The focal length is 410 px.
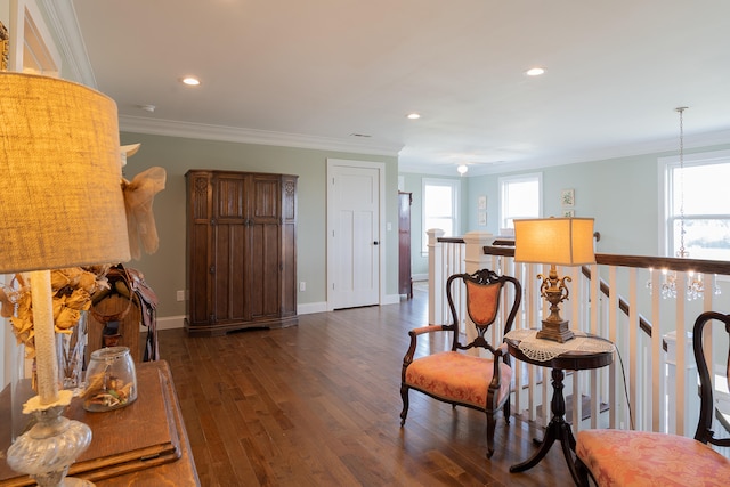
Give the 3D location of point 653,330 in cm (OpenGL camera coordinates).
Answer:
(143, -43, -204)

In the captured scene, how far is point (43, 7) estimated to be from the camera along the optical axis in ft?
7.12

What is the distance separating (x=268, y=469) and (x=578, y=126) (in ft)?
17.3

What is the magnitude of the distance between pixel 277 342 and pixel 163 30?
310cm

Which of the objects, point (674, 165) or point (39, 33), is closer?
point (39, 33)

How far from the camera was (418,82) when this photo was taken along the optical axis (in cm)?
369

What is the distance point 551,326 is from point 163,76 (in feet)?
11.7

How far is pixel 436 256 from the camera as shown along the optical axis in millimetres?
4492

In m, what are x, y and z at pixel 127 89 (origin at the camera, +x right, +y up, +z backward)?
(-2.22, 1.44, -3.84)

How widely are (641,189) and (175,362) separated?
22.9ft

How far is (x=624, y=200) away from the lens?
673cm

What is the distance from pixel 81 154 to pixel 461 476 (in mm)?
2183

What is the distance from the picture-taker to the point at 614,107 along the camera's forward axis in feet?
14.7

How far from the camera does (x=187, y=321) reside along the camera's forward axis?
4.90 m

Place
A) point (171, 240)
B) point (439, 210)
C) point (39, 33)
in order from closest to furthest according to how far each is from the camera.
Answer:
point (39, 33) → point (171, 240) → point (439, 210)

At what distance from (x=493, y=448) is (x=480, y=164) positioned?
7.14 meters

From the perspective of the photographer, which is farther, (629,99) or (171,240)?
(171,240)

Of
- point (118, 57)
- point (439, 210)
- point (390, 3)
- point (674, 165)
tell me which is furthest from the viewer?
point (439, 210)

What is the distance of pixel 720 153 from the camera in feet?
18.7

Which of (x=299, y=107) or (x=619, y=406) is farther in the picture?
(x=299, y=107)

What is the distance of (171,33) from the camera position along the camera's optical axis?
2.76 metres

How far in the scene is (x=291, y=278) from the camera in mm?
5250

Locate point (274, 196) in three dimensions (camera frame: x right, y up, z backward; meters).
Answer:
(-1.12, 0.58, -5.11)
